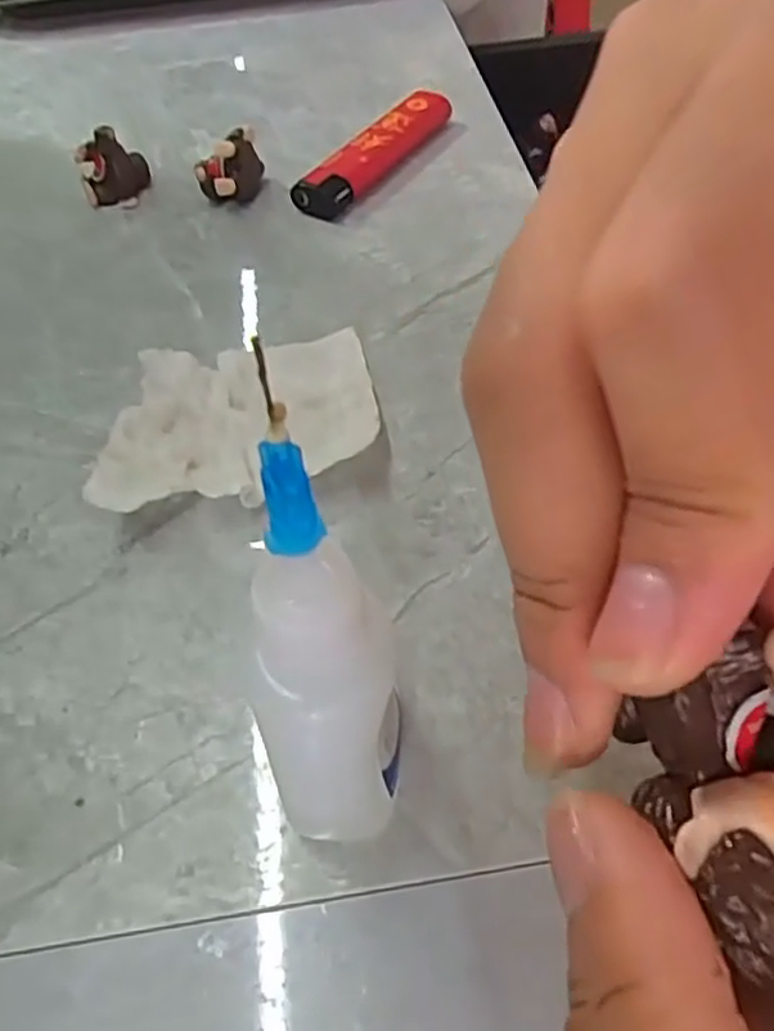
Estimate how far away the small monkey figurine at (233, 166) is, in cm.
27.6
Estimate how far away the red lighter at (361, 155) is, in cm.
28.7
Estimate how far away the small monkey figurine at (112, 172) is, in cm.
28.3
